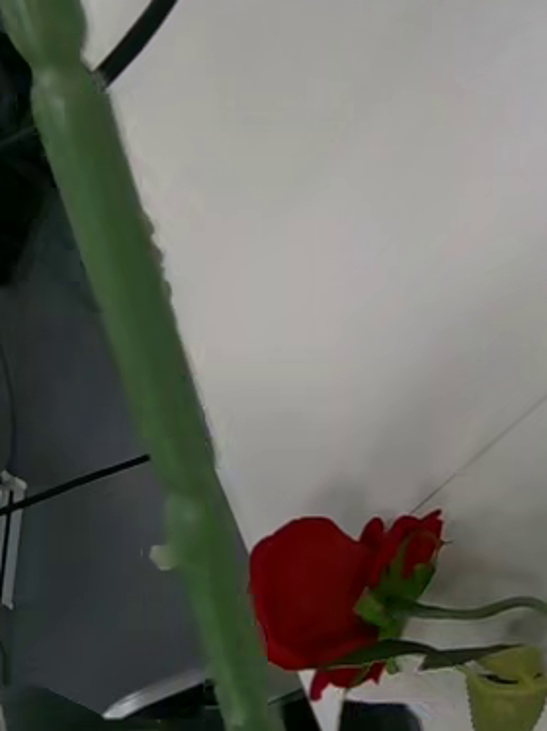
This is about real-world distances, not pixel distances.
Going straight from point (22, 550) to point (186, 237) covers 213.3 cm.
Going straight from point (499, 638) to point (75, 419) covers 203.0 cm.
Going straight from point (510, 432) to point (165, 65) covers 40.4 cm.
